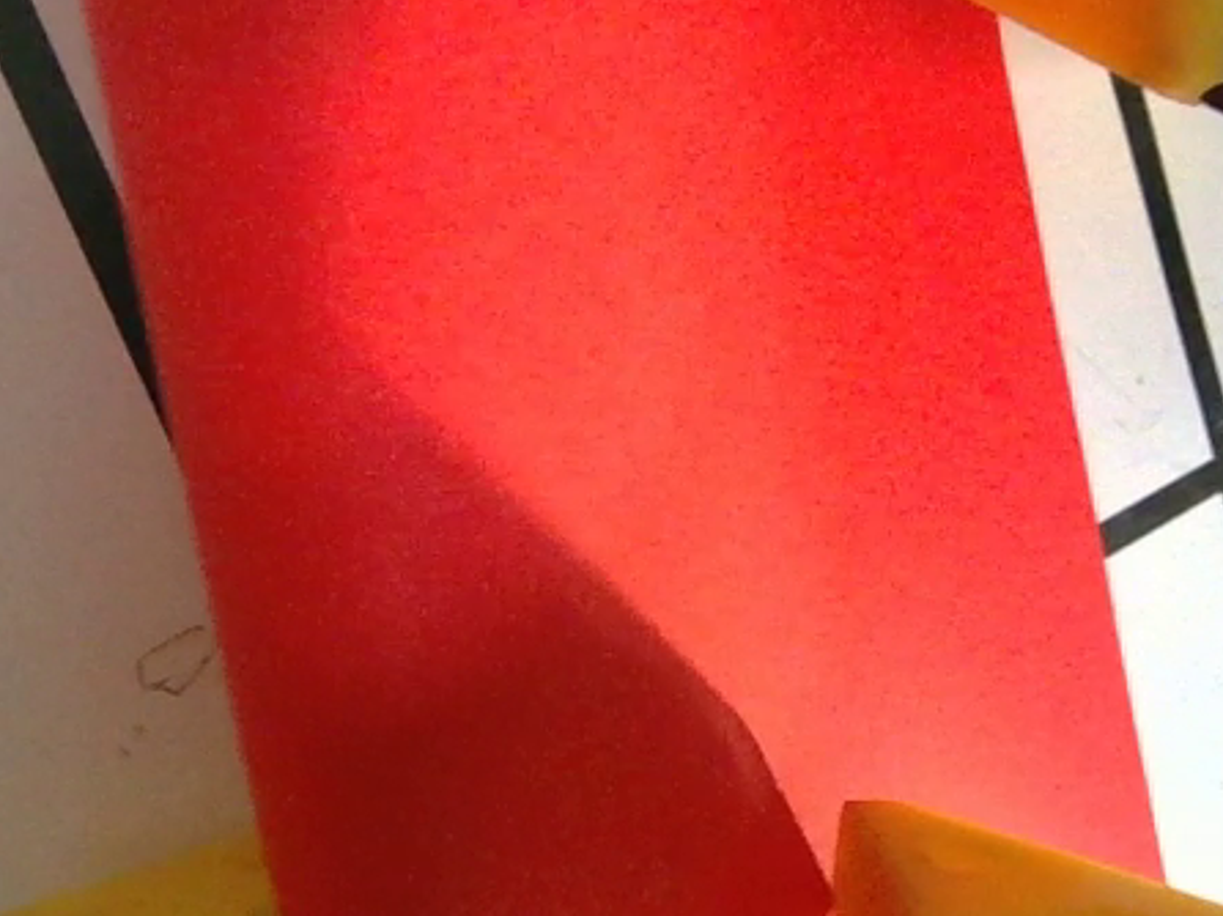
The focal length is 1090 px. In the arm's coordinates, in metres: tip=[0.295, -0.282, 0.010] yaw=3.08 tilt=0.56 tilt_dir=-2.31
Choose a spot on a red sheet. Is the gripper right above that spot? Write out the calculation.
Red sheet: pixel (571, 160)
Going straight down, the gripper lands at: (617, 851)
Error right in the picture: about -0.004 m
Error up in the picture: about 0.059 m
Picture right, in the arm's axes = (cos(yaw), sin(yaw)) = (cos(3.08), sin(3.08)) = (-0.998, 0.062)
Picture up, in the arm's axes = (-sin(yaw), cos(yaw)) = (-0.062, -0.998)
Move = error right * picture right + error up * picture up = -0.004 * (-0.998, 0.062) + 0.059 * (-0.062, -0.998) = (0.000, -0.059) m
New position = tip + move = (0.295, -0.282) + (0.000, -0.059) = (0.295, -0.341) m
Distance to move = sqrt(0.000^2 + (-0.059)^2) = 0.059 m
Lined up (within 0.02 m)? 0.059 >= 0.02, so no
